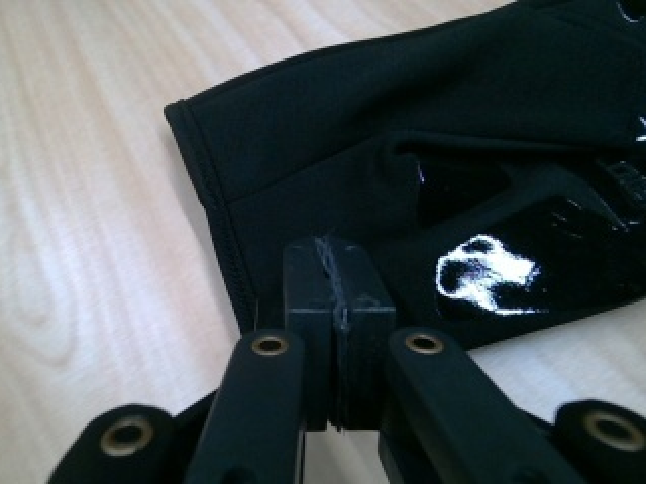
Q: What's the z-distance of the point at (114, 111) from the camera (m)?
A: About 0.140 meters.
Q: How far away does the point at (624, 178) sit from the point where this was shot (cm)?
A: It's roughly 11.1 centimeters from the lens.
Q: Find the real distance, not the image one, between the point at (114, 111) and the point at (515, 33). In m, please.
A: Around 0.128 meters.
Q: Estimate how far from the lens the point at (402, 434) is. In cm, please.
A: The depth is 6.9 centimeters.
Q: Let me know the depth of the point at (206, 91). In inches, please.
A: Maybe 5.1 inches.
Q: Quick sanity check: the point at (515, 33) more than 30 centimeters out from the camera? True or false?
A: False
